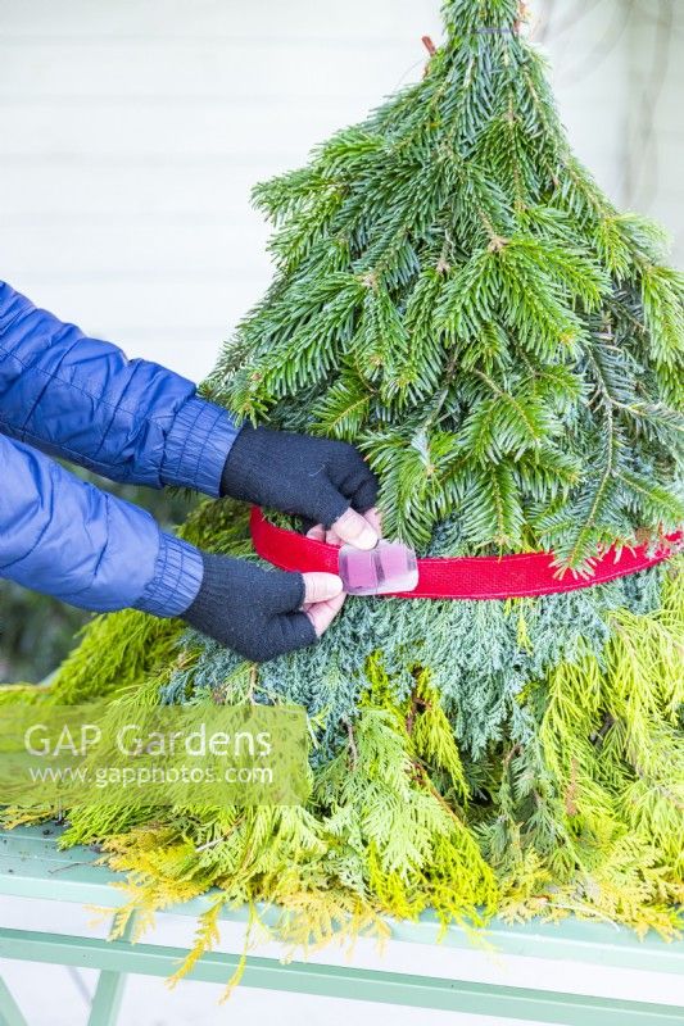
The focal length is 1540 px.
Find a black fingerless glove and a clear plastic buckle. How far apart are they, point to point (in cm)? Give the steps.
Black fingerless glove: pixel (298, 475), depth: about 126.5 cm
Clear plastic buckle: pixel (379, 568), depth: about 125.9 cm
Difference in the image plane: about 10.1 cm
Depth difference = 126.5 - 125.9 = 0.6 cm
Distance = sqrt(difference in the image plane^2 + depth difference^2) = sqrt(10.1^2 + 0.6^2) = 10.1 cm
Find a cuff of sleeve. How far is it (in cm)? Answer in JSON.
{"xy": [199, 446], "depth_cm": 130.5}
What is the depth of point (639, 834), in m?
1.258
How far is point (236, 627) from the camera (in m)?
1.262
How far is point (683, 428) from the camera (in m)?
1.219
